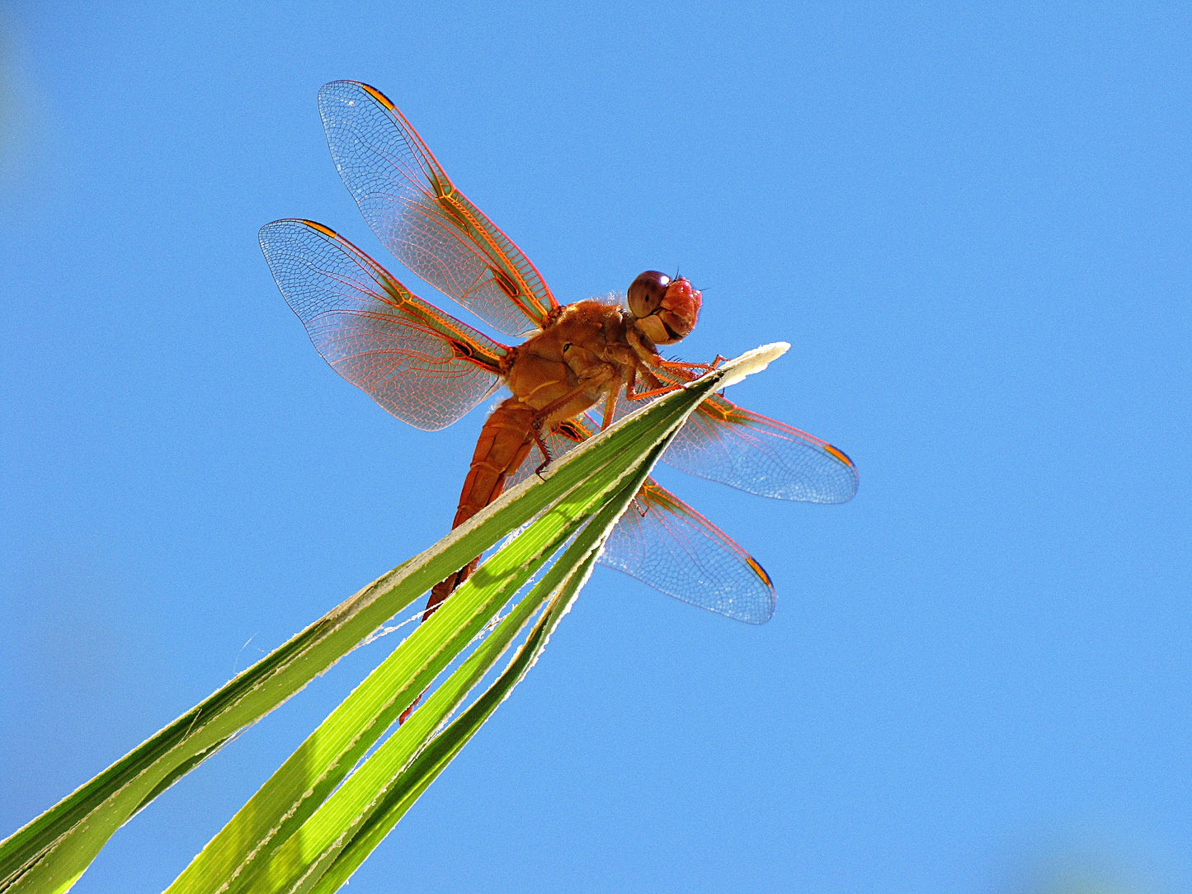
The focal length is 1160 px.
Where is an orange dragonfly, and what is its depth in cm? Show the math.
Location: (536, 367)
Edge pixels: (322, 115), (770, 582)
Size in the image = √((770 − 322)² + (582 − 115)²) = 647 px
Real size ≈ 6.2 cm
Distance = focal length × real size / size in the image = 1160 × 6.2 / 647 = 11.1 cm
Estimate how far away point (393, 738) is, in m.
0.063
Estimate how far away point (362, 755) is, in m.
0.062
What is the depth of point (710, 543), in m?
0.121
